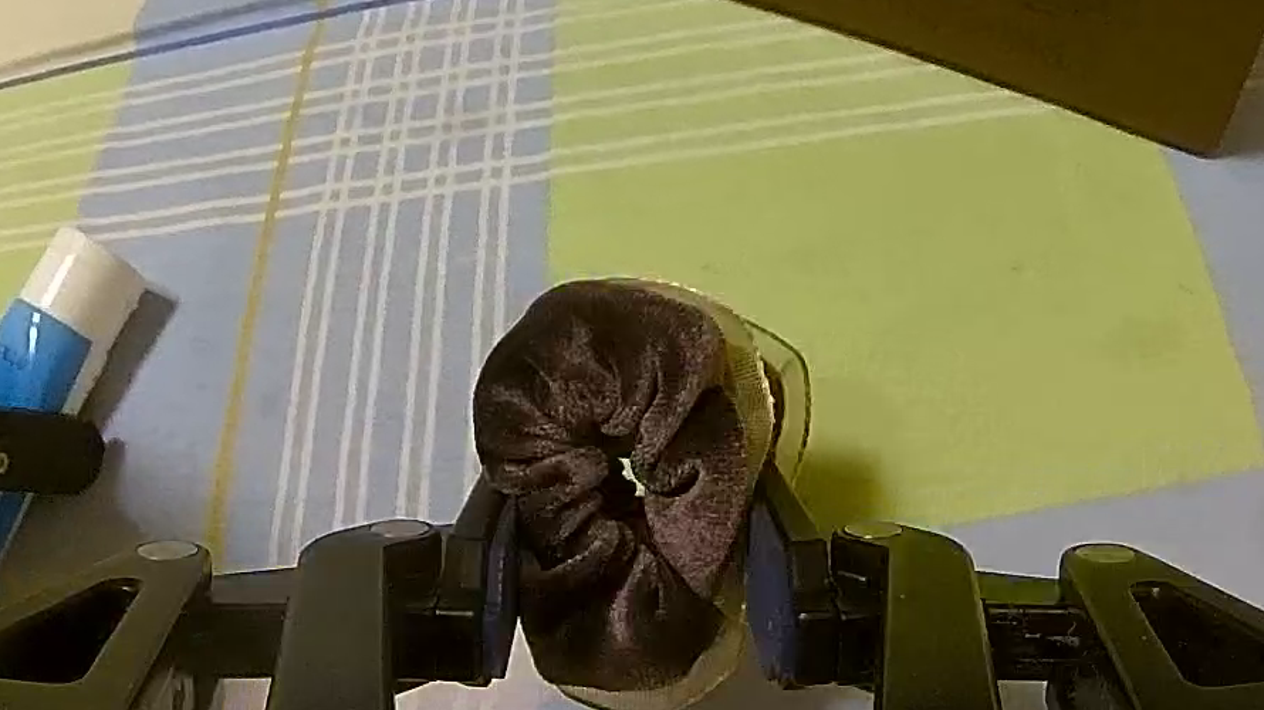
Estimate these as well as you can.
> Figure out the length of the soft scrunchie.
2.0 in
> How far off is the soft scrunchie from whoever took this picture?
4.9 in
> From this photo, how wide is the soft scrunchie?
1.2 in
